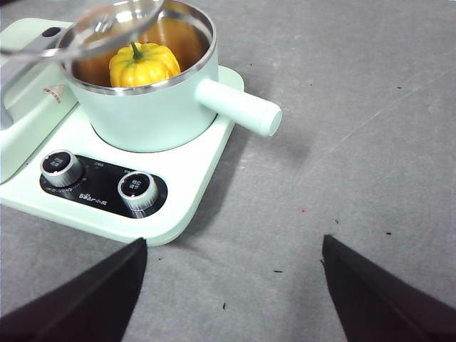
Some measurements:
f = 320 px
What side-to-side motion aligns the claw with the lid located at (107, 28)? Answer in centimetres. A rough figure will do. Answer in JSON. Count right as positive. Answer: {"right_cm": -14}
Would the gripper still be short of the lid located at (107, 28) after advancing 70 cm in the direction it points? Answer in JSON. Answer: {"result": false}
